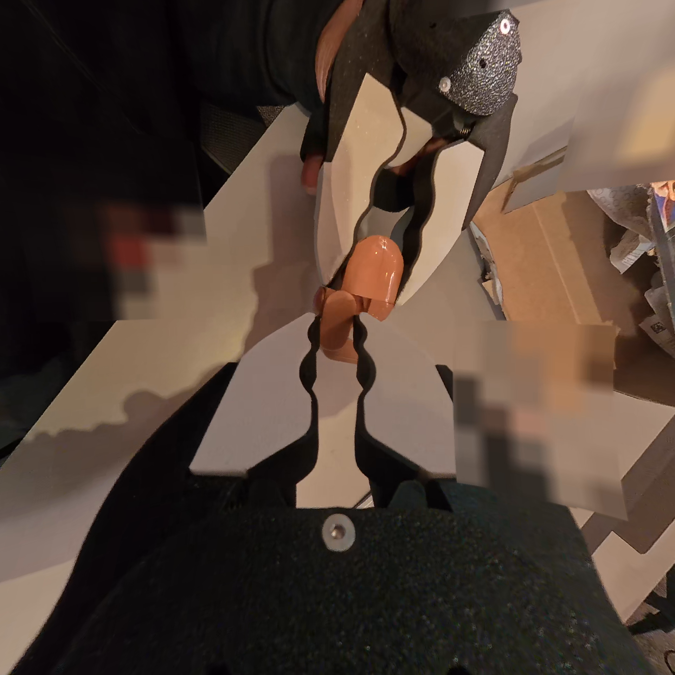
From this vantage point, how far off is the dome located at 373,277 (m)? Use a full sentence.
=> Looking through the camera, the dome located at 373,277 is about 0.143 meters away.
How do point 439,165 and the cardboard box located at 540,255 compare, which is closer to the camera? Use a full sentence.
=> Of point 439,165 and the cardboard box located at 540,255, nearest the camera position is point 439,165.
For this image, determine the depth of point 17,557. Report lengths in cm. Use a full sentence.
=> Point 17,557 sits 24.6 centimeters from the camera.
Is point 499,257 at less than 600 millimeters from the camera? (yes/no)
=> Yes
